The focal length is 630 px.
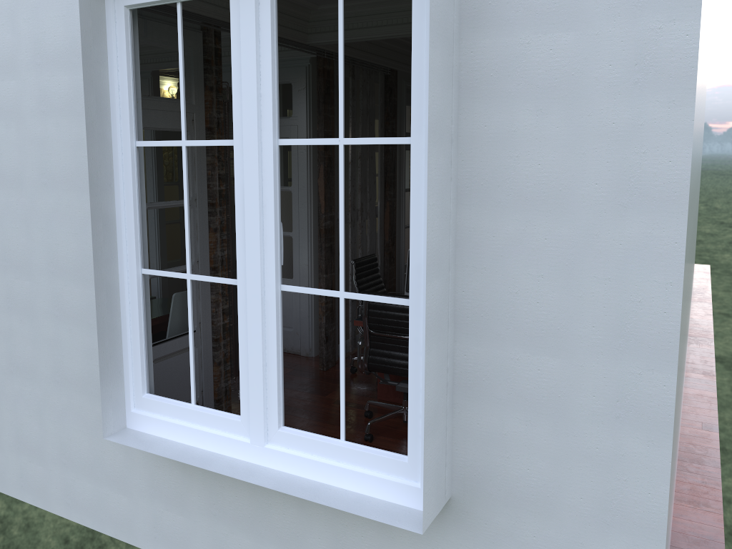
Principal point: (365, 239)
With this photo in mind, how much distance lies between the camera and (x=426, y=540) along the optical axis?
7.71ft

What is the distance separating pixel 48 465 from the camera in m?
3.39

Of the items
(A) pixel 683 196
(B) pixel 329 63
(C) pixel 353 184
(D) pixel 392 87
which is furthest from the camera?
(D) pixel 392 87

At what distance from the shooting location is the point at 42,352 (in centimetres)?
330

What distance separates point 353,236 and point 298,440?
3698 mm

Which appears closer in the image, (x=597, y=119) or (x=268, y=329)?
(x=597, y=119)

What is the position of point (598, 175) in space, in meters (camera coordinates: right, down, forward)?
(0.71, -0.19, 1.92)

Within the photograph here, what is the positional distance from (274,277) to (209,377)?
2.33m

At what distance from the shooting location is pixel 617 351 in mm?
1954

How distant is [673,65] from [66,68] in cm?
258

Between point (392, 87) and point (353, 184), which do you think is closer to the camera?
point (353, 184)

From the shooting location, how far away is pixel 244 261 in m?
2.45

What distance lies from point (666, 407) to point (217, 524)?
199cm

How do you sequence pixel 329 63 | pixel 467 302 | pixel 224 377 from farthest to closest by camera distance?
1. pixel 329 63
2. pixel 224 377
3. pixel 467 302

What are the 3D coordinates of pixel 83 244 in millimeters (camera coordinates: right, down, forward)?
(-1362, 24, 3056)

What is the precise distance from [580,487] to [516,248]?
80 centimetres

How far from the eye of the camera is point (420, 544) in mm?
2364

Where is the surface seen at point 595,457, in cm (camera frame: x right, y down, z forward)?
(73, 70, 202)

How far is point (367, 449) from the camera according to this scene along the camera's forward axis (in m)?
2.29

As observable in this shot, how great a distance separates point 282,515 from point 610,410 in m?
1.45

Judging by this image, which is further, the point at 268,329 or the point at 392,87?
the point at 392,87

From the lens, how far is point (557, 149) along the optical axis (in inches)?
77.5

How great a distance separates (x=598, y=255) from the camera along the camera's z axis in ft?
6.39
